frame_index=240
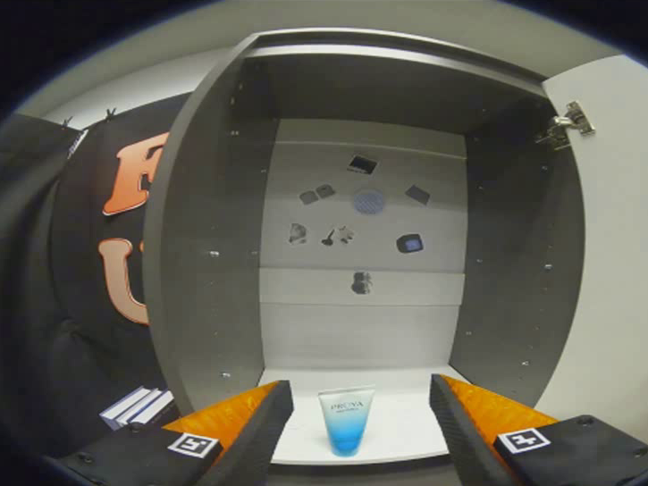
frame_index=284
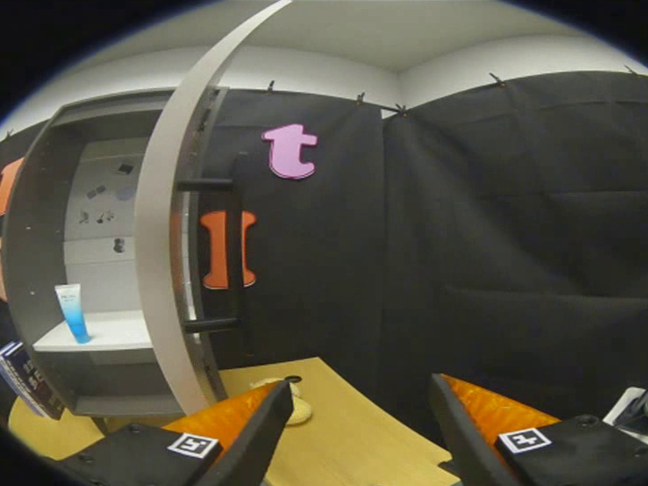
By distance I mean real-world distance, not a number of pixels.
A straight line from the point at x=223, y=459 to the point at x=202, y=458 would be 0.8 cm long.
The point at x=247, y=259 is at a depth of 96.4 cm.
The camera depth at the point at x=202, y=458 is 5.8 cm.
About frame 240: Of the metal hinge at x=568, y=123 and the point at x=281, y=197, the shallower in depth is the metal hinge at x=568, y=123.
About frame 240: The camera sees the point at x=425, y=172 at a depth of 51.4 cm.
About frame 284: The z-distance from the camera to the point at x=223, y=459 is 6.3 cm.
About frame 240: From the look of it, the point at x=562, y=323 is 21.9 cm from the camera.
